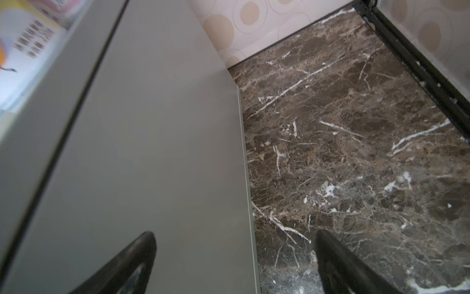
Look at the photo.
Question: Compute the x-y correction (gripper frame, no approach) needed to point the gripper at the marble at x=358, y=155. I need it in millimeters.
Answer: right: 238 mm / down: 69 mm

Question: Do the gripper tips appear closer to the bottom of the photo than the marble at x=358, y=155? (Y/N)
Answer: Y

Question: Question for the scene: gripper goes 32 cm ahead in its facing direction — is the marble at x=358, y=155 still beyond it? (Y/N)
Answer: N

